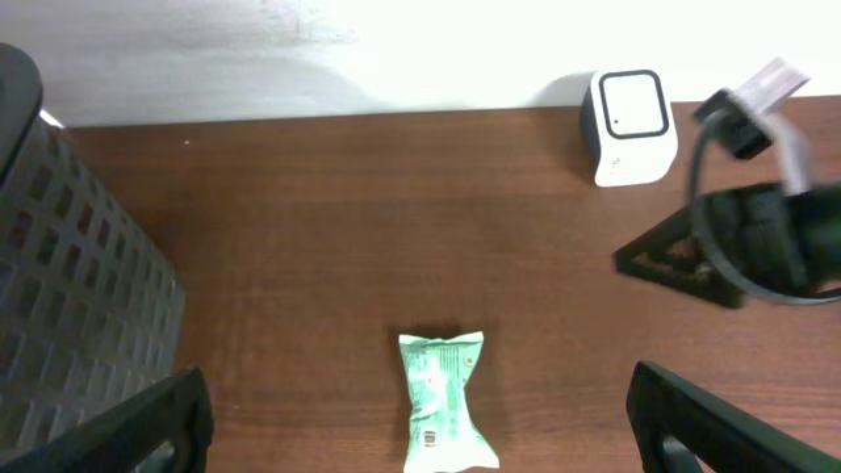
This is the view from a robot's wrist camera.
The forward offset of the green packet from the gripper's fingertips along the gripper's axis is 0.191 metres.
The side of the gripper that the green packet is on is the right.
